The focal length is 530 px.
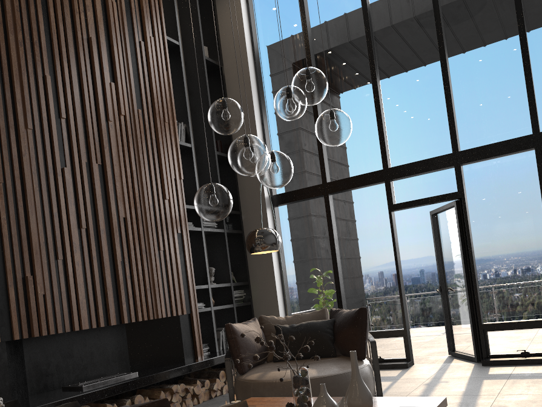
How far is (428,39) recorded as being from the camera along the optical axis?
6.89 metres

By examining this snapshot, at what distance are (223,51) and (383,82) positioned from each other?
245cm

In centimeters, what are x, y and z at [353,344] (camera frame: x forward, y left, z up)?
(497, -79, -135)

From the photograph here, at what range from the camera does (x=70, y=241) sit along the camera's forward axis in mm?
4862

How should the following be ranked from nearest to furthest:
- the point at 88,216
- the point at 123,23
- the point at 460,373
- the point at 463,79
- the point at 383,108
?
the point at 88,216 < the point at 460,373 < the point at 123,23 < the point at 463,79 < the point at 383,108

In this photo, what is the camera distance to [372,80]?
7.09 m

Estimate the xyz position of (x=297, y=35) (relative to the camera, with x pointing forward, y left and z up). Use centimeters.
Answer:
(784, -36, 232)

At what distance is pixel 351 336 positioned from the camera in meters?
4.99

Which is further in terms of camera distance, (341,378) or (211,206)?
(341,378)

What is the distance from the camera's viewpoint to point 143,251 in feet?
18.4

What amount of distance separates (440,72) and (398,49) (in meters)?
0.64

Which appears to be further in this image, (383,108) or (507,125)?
(383,108)

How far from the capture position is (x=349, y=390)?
2.83 meters

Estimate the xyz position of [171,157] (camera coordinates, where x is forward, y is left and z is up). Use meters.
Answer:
(6.39, 1.18, 0.54)

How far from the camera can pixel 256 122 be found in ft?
25.5

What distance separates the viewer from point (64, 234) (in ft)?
15.7

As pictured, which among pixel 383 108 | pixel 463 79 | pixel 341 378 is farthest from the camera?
pixel 383 108

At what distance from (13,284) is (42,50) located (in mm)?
2210

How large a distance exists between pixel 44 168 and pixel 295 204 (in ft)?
12.2

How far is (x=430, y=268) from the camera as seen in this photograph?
23687 mm

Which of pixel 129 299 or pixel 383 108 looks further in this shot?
pixel 383 108

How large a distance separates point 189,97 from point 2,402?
267 inches

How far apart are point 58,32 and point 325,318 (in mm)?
3901
